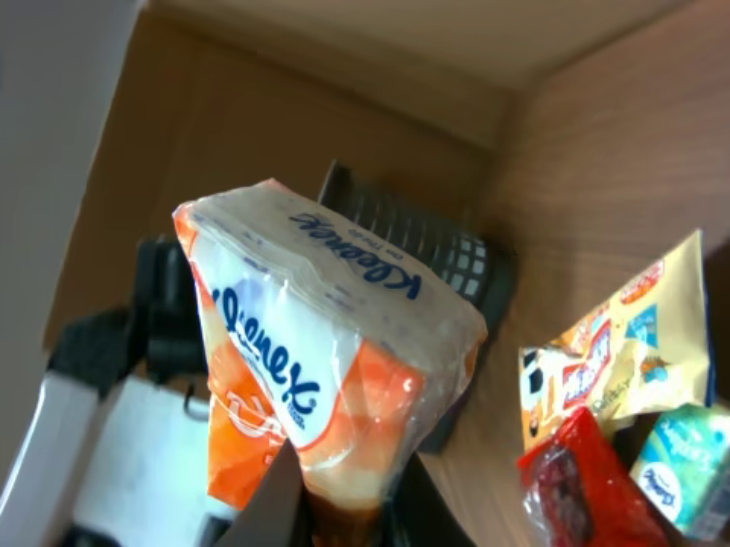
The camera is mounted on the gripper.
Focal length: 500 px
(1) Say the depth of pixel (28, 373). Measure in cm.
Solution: 213.5
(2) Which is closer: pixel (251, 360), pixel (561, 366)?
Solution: pixel (251, 360)
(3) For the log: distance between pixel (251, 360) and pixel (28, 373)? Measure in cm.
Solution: 256.8
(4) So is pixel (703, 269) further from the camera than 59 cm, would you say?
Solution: No
